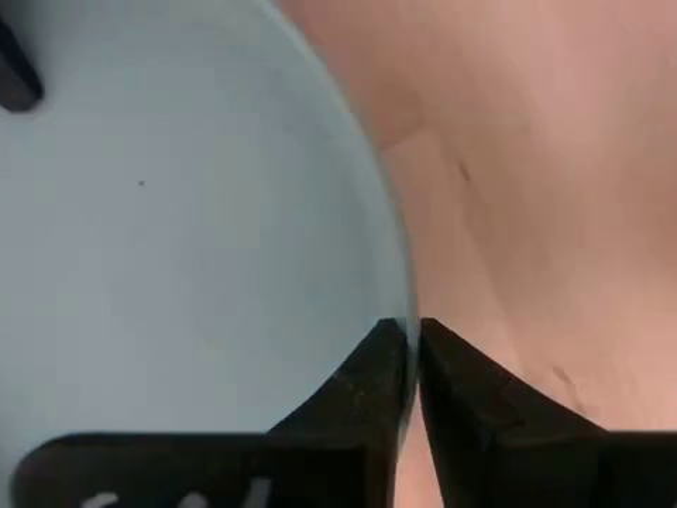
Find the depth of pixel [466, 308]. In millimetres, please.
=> 167
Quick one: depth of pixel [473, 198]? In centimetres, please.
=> 15.5
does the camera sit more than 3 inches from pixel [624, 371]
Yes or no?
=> Yes.
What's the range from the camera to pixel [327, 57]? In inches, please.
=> 6.9
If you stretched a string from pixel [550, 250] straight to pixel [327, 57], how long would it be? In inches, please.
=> 4.3
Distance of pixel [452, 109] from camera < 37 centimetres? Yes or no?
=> Yes.
